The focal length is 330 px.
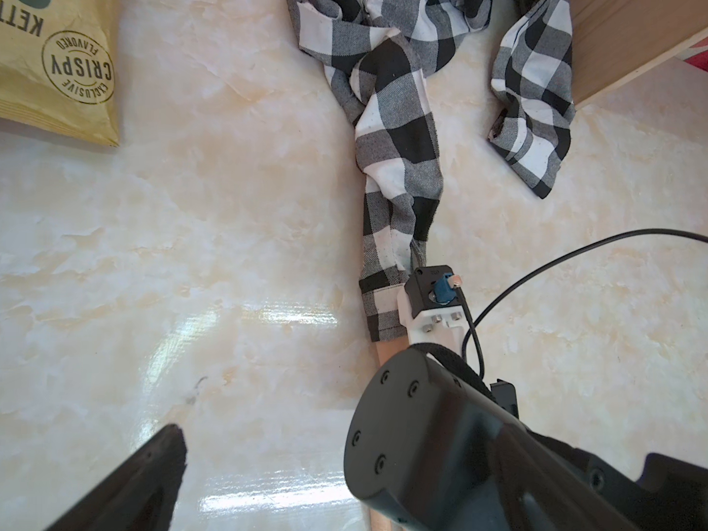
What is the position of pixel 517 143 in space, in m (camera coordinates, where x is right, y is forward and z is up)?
(0.185, 0.375, 0.131)

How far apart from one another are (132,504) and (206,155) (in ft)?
0.894

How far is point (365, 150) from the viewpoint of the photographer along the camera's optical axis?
0.308 meters

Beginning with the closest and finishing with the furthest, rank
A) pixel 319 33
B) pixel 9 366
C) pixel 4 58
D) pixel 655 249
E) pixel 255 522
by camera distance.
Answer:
pixel 4 58 → pixel 9 366 → pixel 255 522 → pixel 319 33 → pixel 655 249

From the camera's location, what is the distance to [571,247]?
0.430 meters

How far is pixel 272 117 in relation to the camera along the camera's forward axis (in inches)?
12.30

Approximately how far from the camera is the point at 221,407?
0.272m

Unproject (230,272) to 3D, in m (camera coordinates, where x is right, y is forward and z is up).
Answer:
(-0.109, 0.285, -0.005)

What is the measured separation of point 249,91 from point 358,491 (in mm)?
316

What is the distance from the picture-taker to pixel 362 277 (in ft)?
1.013

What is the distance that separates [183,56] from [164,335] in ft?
0.771

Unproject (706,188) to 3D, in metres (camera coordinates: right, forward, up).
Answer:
(0.575, 0.547, 0.118)

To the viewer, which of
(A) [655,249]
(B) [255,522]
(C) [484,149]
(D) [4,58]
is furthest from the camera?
(A) [655,249]

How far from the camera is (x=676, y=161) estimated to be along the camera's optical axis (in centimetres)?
52.7

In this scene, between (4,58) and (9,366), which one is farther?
(9,366)

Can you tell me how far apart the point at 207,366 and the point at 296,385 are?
7.7 centimetres

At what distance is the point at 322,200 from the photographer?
0.321 metres

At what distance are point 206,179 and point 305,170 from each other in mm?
91

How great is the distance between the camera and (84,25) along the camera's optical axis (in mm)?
225

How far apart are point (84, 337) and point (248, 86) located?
0.246 metres

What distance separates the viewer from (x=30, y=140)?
24.4 cm

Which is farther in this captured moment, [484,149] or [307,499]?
[484,149]
